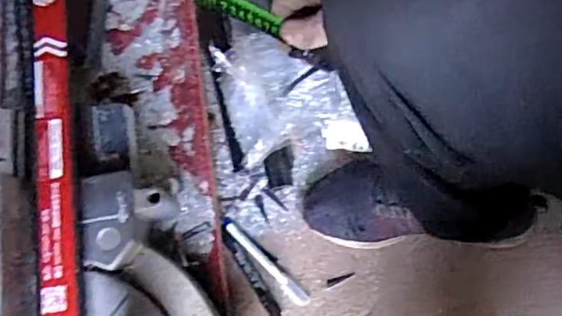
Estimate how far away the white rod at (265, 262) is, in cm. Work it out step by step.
Edges: (223, 220), (307, 304)
Real size ~ 14.9 cm
Size in pixels = sqrt((307 - 223)**2 + (304 - 220)**2) = 119 px
Focal length ~ 590 px
Depth = focal length * real size / size in pixels = 590 * 14.9 / 119 = 73.9 cm
